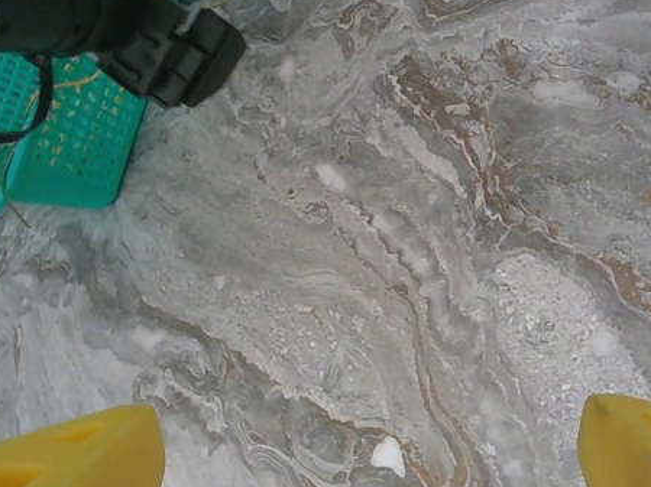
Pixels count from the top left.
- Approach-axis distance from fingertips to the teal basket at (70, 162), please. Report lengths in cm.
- Close to 36.1cm.
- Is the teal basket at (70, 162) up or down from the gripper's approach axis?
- It's down in the gripper's frame.
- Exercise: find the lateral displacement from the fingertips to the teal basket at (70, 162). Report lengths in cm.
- My estimate is 23.7cm to the left.
